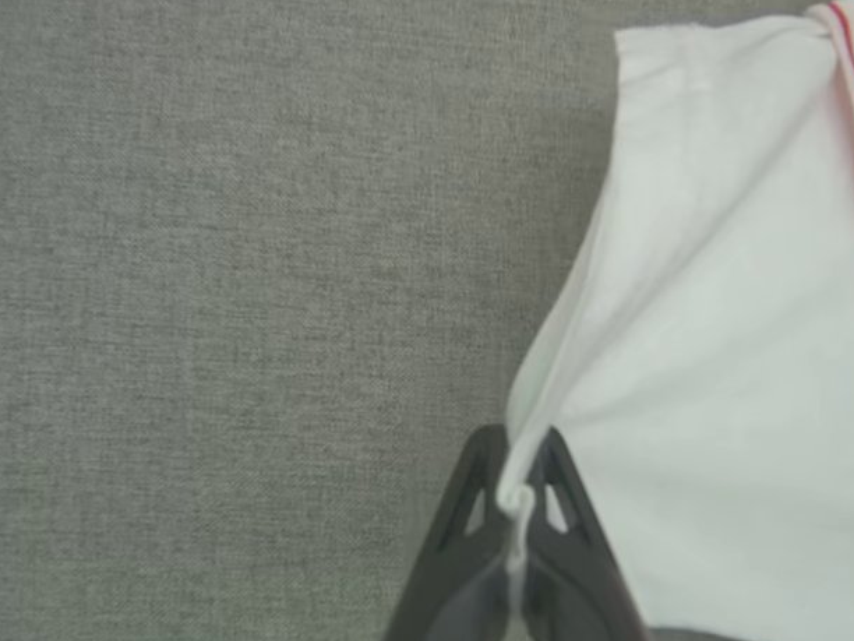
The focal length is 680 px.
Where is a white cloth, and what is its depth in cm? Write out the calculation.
Location: (719, 367)
Edges: (693, 628), (779, 17)
Size in the image = √((779 - 693)² + (628 - 17)²) = 617 px
True size ≈ 14.6 cm
Depth = focal length × true size / size in the image = 680 × 14.6 / 617 = 16.1 cm
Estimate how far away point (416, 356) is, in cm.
16.2
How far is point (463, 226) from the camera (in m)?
0.167
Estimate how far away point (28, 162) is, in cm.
15.6
